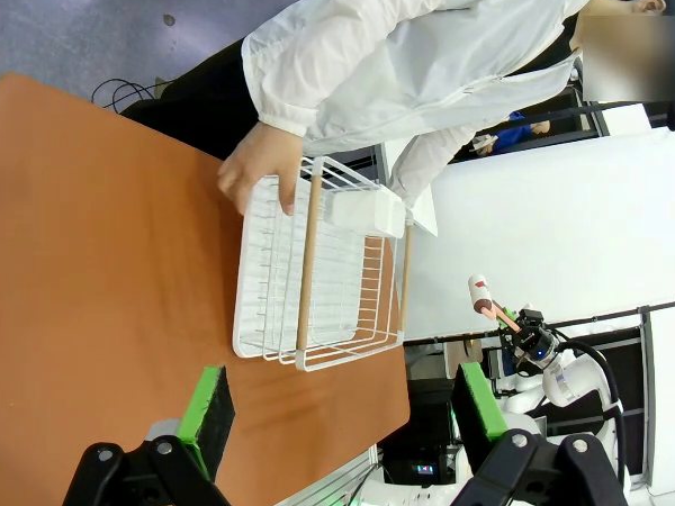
The distance between the lens and the table seen at (92,268) is 42 cm.
The range from the camera to the spot at (348,268) is 100 cm.
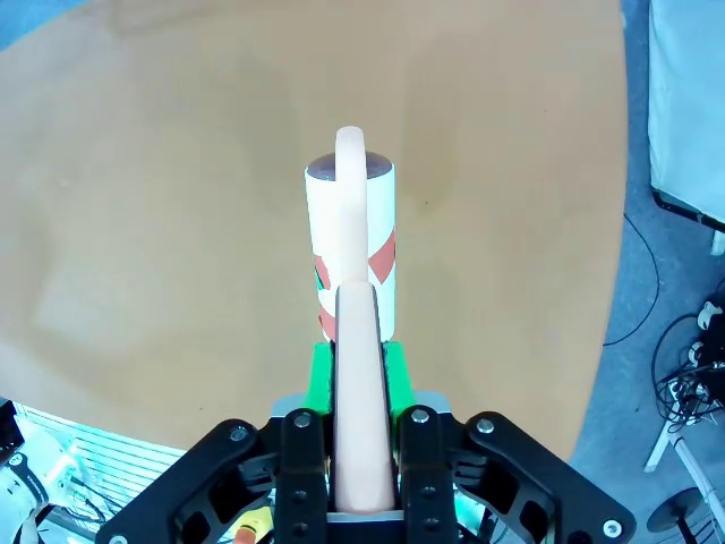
The distance between the lens and the spot at (97,175) is 39 cm.
The range from the camera to the table seen at (170,170) is 39 cm.
